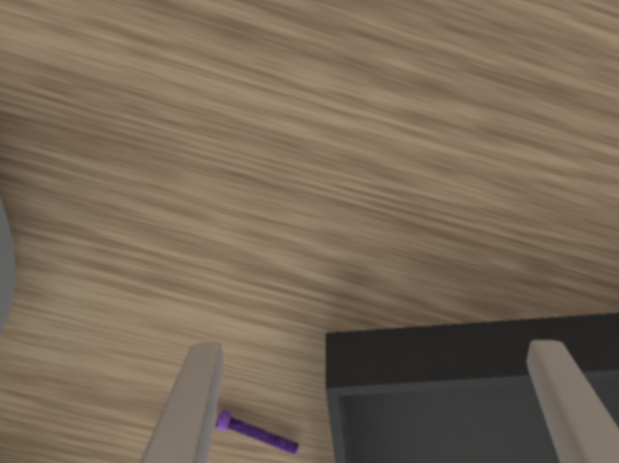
1. depth of the bolt at (254, 433)
(Unit: mm)
Maybe 317 mm.
2. distance camera the spot at (140, 319)
(Unit: mm)
Estimated at 289 mm.
3. From the camera, how far is the tray at (506, 430), in mm?
Roughly 316 mm.
4. how far away is the tray at (506, 430) from the bolt at (254, 433)
(Unit: mm)
I'd say 121 mm.
